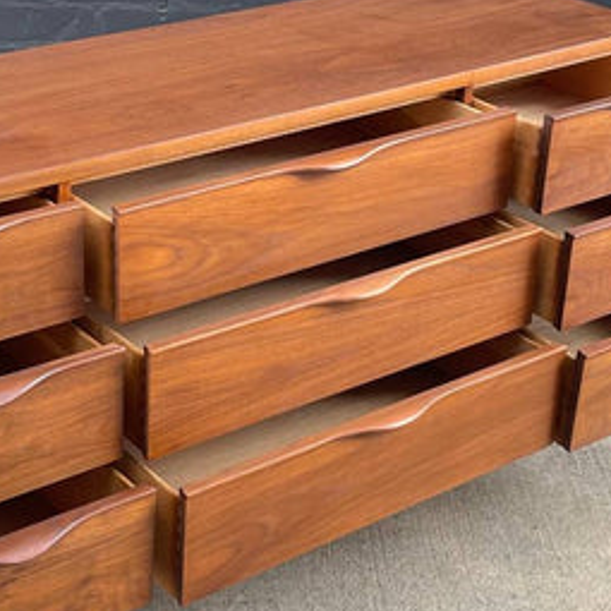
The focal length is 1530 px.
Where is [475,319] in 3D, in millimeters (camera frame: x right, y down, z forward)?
(205, 17, 1870)

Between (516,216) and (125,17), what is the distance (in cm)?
128

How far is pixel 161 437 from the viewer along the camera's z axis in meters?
1.61

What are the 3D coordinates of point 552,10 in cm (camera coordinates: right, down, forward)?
(34, -41, 212)

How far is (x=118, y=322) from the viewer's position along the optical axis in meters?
1.56

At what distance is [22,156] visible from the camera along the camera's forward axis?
155cm

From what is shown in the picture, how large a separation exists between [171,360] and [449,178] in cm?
44

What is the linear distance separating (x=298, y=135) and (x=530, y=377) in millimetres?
419

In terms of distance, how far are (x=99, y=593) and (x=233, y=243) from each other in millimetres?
389

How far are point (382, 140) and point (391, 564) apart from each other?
0.58 meters

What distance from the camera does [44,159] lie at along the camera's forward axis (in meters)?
1.55

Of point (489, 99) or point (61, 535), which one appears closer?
point (61, 535)

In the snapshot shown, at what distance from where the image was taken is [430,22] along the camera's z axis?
2.04 metres

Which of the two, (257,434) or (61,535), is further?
(257,434)

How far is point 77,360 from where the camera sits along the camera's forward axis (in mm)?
1514

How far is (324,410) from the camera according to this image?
1897 millimetres

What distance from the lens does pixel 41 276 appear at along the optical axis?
1.51 meters

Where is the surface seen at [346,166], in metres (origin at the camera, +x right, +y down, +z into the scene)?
(0.04, -0.15, 1.69)

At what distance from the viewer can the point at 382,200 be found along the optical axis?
5.75ft

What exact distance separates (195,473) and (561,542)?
22.9 inches
